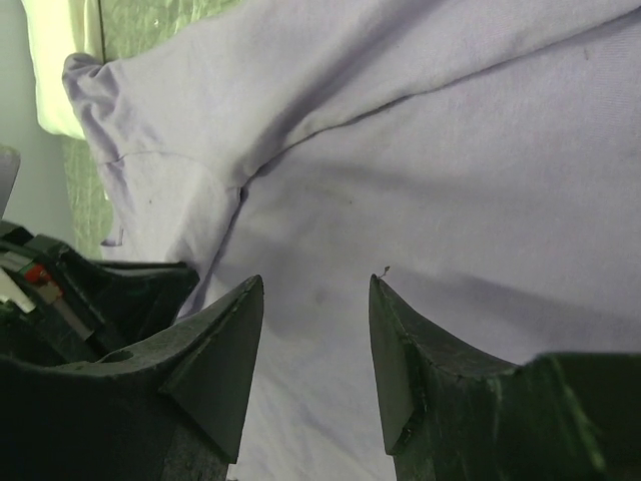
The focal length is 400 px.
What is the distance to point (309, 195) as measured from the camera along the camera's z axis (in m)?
0.213

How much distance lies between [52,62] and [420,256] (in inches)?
18.23

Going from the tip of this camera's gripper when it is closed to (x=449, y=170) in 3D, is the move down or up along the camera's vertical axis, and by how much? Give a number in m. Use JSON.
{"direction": "up", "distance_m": 0.045}

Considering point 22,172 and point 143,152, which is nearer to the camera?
point 143,152

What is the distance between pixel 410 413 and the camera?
73 mm

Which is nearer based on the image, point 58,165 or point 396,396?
point 396,396

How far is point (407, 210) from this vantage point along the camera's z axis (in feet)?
0.564

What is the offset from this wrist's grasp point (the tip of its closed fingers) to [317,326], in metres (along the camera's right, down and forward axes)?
(-0.001, 0.032, 0.078)

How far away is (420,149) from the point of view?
162mm

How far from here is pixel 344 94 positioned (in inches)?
7.10

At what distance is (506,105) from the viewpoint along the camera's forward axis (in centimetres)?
13.6

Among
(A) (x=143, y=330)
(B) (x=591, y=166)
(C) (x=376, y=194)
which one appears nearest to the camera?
(B) (x=591, y=166)

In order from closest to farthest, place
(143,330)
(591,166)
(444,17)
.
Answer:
(591,166) → (444,17) → (143,330)

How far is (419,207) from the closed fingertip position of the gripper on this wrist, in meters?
0.057

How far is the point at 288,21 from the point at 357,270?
132mm

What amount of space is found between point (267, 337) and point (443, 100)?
187 mm

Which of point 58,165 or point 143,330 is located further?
point 58,165

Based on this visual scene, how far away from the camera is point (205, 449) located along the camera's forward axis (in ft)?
0.275

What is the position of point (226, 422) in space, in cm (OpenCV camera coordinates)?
(-2.6, 4.7, 9.9)

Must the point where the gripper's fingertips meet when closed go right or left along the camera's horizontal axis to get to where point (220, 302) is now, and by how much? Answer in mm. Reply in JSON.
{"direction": "left", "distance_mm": 27}

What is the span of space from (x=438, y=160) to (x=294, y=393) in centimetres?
17.7

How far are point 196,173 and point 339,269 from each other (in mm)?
144

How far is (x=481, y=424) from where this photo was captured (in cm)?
4.8

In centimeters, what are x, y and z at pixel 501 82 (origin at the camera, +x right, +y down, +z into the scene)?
(6.0, -5.4, 13.6)

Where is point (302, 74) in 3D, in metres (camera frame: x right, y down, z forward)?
(-0.013, -0.081, 0.194)

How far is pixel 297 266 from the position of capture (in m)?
0.230

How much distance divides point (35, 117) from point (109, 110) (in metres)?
0.311
